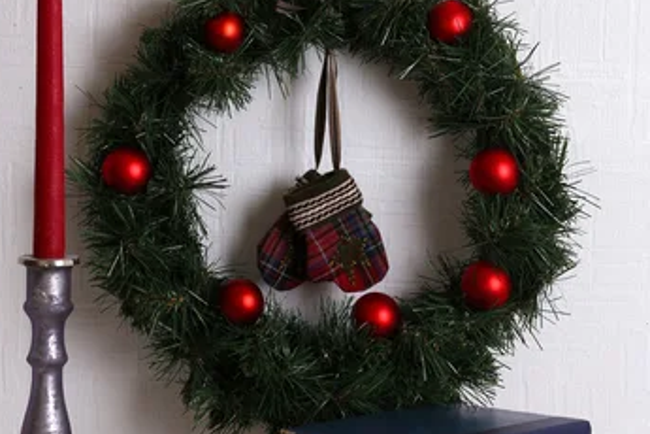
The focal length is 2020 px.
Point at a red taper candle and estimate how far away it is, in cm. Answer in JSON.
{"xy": [48, 89], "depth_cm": 145.9}
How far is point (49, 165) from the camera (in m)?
1.46
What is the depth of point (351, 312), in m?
1.64
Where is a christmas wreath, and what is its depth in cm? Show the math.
Pixel: (349, 333)
Endpoints: (157, 367), (496, 12)
Size in pixels = √((496 − 157)² + (367 − 12)²) = 491 px
True size ≈ 39.2 cm
Depth = focal length × true size ÷ size in pixels = 2020 × 39.2 ÷ 491 = 161.3 cm
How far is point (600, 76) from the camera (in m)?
1.69
